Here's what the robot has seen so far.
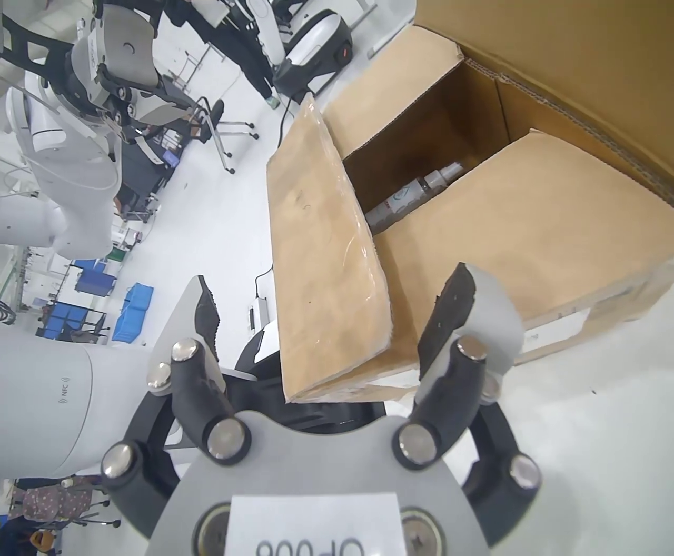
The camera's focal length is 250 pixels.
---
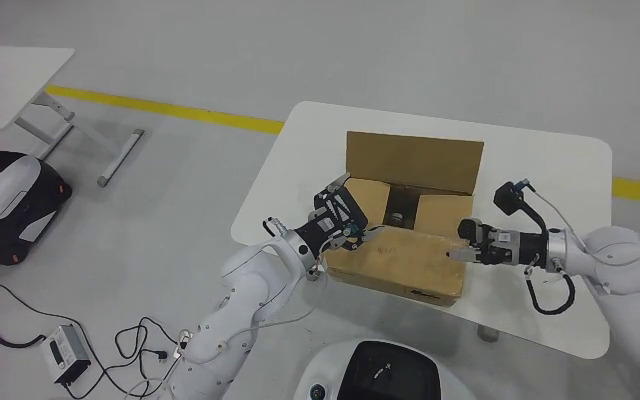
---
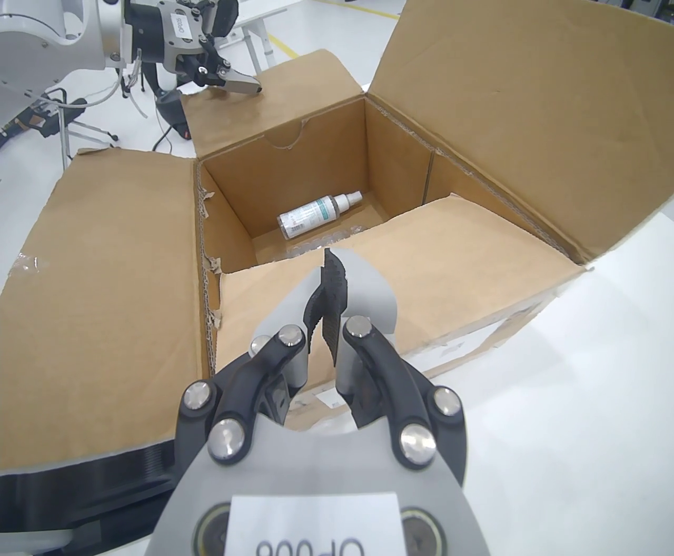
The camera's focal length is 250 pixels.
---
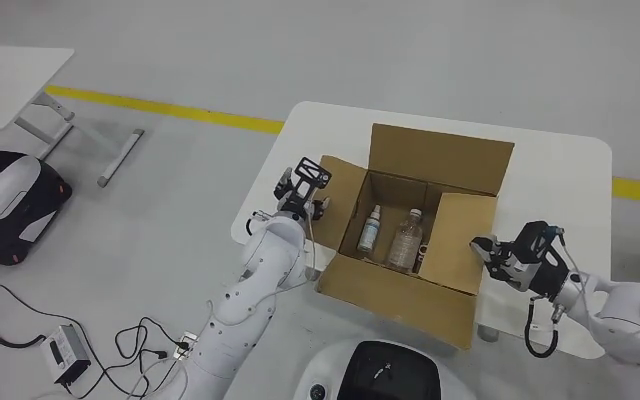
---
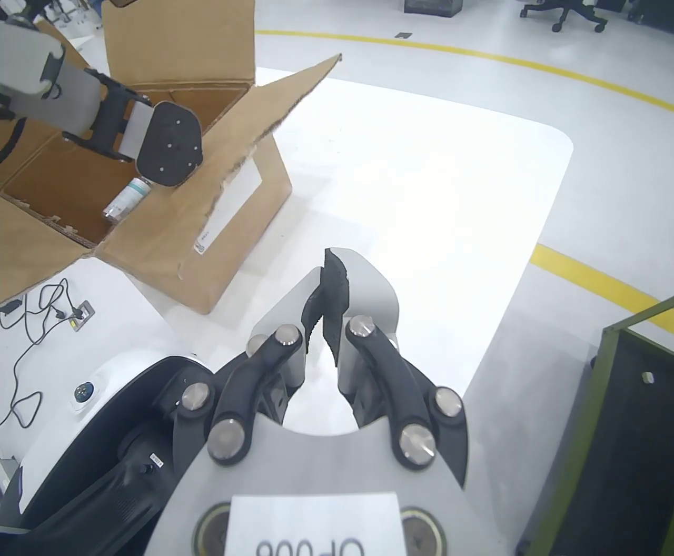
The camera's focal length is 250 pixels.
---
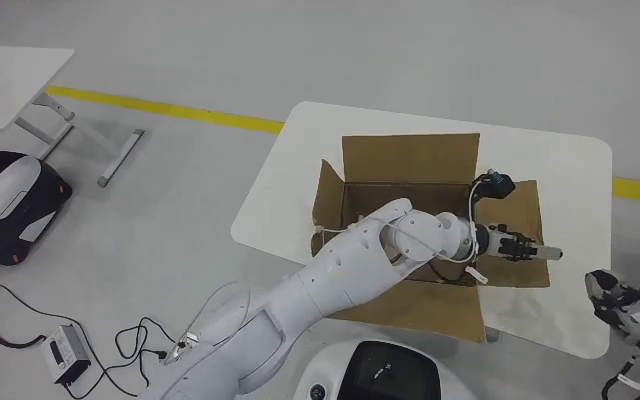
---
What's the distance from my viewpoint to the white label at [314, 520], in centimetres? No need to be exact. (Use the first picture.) 4
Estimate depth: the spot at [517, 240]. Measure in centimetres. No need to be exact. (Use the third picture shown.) 17
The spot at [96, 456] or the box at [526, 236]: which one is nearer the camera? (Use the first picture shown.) box at [526, 236]
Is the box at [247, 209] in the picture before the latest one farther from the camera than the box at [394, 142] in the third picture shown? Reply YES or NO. YES
